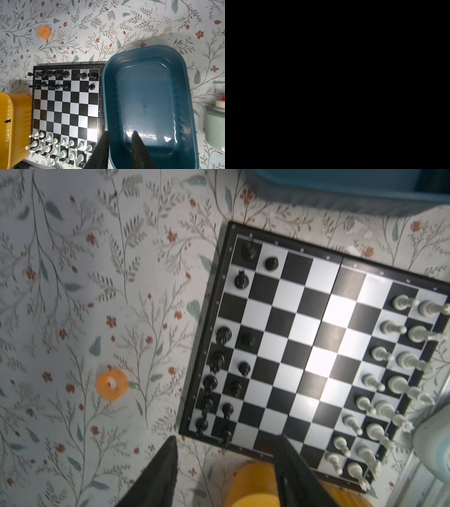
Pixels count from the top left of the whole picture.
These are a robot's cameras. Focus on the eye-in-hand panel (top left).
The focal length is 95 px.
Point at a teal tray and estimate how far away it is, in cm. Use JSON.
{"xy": [151, 95], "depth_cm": 23.9}
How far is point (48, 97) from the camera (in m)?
0.316
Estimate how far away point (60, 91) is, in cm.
30.3
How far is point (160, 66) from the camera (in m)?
0.233
